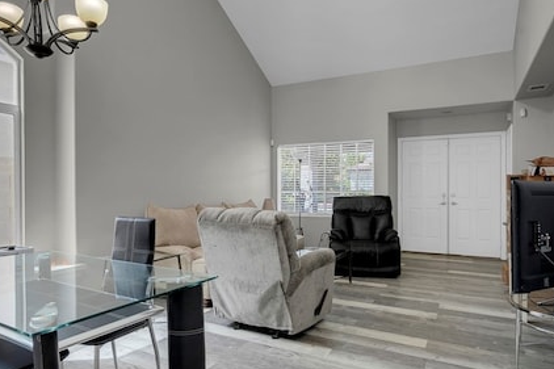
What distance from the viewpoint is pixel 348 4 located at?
5.54 metres

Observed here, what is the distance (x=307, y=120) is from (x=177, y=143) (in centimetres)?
284

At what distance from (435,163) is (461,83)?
1500mm

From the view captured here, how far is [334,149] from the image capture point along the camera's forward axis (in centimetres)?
691

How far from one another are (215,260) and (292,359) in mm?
939

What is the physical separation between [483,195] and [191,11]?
5.50 meters

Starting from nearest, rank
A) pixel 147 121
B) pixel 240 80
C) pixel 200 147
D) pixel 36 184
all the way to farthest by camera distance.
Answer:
pixel 36 184
pixel 147 121
pixel 200 147
pixel 240 80

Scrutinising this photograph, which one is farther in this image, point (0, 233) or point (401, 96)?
point (401, 96)

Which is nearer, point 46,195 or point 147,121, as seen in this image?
point 46,195

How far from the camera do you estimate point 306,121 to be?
7.08 m

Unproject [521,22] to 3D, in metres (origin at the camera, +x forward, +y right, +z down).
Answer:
(4.75, 2.93, -1.93)

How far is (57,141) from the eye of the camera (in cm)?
387

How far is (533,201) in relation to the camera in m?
2.06

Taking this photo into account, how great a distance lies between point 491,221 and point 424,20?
3399 mm

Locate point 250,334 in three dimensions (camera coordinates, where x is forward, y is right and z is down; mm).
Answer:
(3080, -228, 1233)

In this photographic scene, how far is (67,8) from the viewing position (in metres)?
3.76

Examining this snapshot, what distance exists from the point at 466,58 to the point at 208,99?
394 centimetres

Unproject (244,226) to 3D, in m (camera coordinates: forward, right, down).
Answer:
(2.74, -0.24, 0.31)

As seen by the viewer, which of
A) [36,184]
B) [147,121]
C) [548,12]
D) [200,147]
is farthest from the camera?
[200,147]

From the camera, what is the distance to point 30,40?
7.40ft

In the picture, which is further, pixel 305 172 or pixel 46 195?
pixel 305 172

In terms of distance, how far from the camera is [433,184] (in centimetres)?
689

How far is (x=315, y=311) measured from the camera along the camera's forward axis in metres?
3.18
